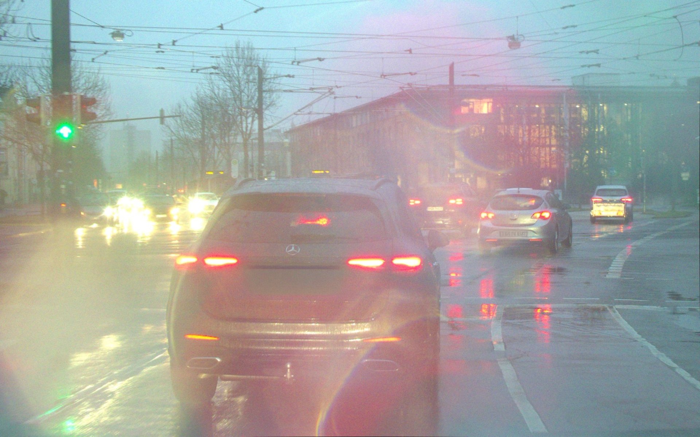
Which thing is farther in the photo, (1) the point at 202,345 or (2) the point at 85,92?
(2) the point at 85,92

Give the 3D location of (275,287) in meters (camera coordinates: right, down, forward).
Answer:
(-0.45, 0.45, 7.68)

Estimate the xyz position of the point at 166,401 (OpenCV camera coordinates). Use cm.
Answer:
(-111, 114, 761)

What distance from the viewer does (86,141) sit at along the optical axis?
22.5 meters

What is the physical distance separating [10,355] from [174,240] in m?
4.23

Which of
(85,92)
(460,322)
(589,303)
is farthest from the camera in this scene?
(85,92)

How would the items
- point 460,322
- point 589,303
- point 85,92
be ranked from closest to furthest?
point 460,322 → point 589,303 → point 85,92

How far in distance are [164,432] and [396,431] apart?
143 centimetres

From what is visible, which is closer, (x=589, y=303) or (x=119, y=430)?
(x=119, y=430)

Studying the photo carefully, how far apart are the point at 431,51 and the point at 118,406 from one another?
9.37ft

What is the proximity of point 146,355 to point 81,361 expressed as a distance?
396mm

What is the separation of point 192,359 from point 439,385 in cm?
152

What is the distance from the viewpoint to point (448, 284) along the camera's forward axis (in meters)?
7.63

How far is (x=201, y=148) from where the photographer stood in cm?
771

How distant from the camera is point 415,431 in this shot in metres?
7.48

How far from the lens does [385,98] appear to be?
25.3 feet

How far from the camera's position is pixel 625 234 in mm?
48536

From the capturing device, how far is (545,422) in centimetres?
833

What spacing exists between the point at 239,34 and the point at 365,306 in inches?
72.3

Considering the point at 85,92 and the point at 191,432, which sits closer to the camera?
the point at 191,432

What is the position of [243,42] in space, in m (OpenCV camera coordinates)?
(-0.65, -1.07, 7.78)

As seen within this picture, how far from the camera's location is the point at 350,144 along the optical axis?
301 inches

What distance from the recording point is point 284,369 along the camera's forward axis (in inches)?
301
